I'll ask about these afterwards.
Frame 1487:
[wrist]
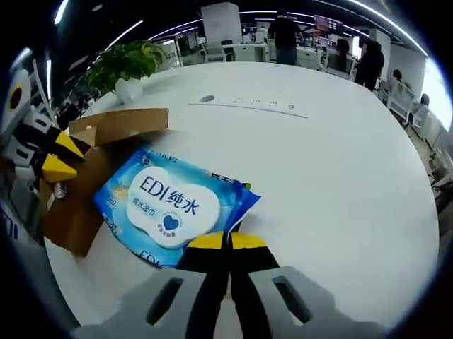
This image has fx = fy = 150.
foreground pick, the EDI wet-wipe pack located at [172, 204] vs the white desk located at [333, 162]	EDI wet-wipe pack
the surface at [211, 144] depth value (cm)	24
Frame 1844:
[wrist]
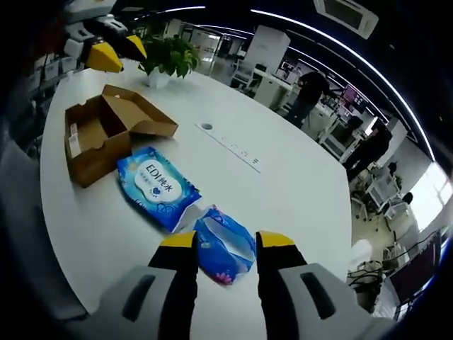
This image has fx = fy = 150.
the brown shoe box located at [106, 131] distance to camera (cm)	35
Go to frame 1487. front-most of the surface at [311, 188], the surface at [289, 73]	surface at [311, 188]
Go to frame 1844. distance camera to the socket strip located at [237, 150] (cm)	48
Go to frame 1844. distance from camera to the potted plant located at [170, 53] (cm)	50
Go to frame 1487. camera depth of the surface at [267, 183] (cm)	18
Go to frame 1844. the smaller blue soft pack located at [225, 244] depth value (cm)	21
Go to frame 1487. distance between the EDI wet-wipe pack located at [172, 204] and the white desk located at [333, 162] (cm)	22
